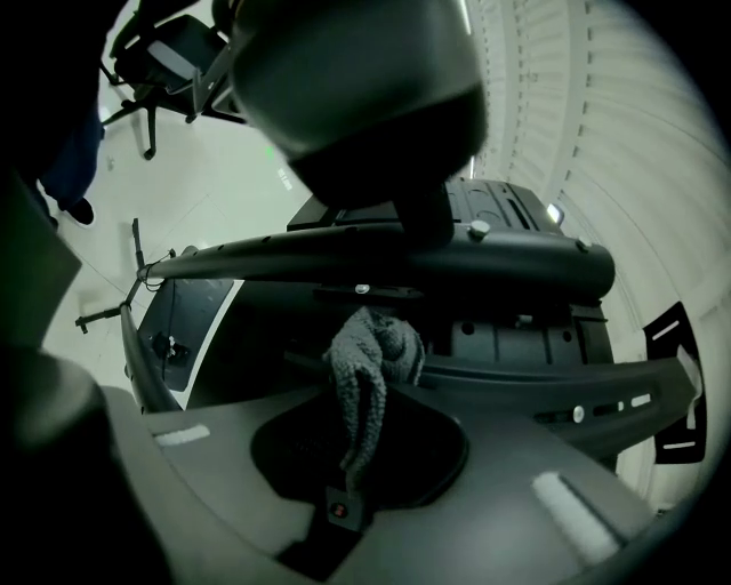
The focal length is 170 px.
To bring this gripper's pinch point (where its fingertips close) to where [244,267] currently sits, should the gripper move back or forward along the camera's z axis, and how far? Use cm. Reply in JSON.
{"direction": "forward", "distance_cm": 6.5}

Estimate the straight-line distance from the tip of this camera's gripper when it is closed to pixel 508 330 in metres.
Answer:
0.120

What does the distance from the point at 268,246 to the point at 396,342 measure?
0.145 metres

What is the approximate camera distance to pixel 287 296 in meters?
0.231

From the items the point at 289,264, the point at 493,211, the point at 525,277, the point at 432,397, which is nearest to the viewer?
the point at 432,397

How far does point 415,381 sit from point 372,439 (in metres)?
0.044

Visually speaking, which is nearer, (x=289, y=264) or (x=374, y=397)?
(x=374, y=397)

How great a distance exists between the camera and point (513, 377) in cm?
10.1

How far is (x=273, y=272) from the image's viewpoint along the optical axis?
16.0cm

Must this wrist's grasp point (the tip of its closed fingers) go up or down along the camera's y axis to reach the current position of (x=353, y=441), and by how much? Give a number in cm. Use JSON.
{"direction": "down", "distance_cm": 3.2}

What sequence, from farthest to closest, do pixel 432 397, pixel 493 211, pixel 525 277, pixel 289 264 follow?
pixel 493 211 > pixel 289 264 > pixel 525 277 > pixel 432 397

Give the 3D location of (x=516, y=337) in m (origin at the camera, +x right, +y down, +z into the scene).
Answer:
(0.116, 0.035, 0.106)

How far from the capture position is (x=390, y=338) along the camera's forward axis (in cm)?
10.5

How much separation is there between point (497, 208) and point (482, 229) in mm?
158

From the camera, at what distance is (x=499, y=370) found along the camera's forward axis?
0.105m

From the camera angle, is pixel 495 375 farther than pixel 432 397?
Yes

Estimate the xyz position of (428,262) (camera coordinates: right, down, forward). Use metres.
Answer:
(0.041, -0.020, 0.108)

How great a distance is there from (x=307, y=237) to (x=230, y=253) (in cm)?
12.0

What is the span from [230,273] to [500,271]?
0.916ft

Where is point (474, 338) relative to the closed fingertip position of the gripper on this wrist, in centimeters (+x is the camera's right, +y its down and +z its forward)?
(8.7, -1.9, 0.6)

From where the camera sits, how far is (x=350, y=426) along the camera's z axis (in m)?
0.080

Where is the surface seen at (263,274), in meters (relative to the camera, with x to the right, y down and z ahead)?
(-0.110, -0.019, 0.168)

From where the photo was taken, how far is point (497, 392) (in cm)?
10.0

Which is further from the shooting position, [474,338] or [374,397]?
[474,338]

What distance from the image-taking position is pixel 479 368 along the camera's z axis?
10.8cm

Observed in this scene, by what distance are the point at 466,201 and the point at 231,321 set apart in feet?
1.289

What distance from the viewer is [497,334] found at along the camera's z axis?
11.0 centimetres
